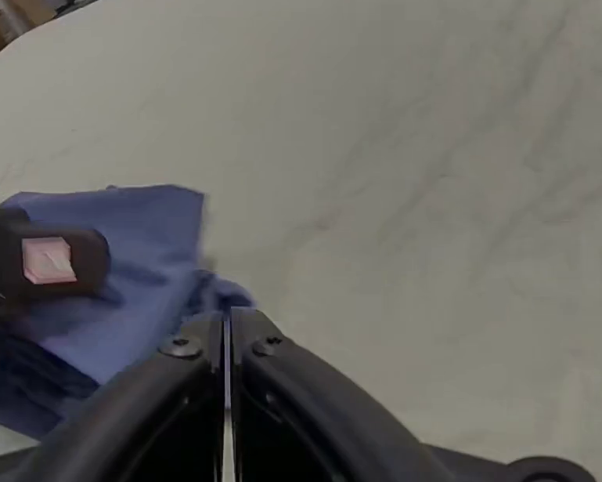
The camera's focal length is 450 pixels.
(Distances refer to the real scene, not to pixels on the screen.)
Going straight from point (66,120) to point (560,166) covers 22 in.
The camera sees point (560,166) at a depth of 9 in.
In this image, the depth of point (433,27) is roughly 15 in.
Point (488,421) and point (195,86) are 17 in apart.
